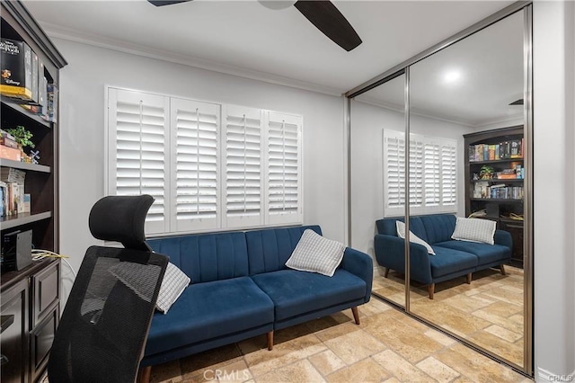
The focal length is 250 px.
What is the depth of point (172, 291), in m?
1.94
